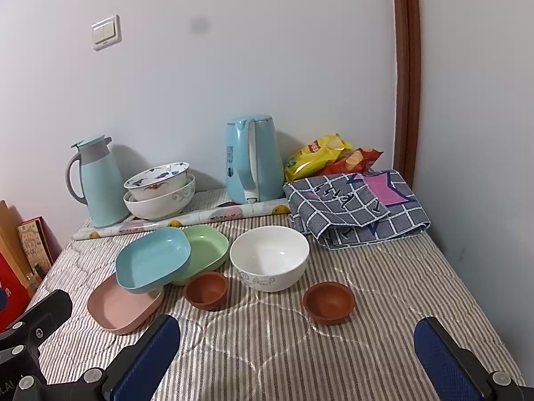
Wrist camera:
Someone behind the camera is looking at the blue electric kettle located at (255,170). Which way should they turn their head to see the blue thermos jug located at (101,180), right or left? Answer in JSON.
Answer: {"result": "left"}
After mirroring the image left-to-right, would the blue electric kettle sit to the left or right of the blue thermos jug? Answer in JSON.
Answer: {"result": "left"}
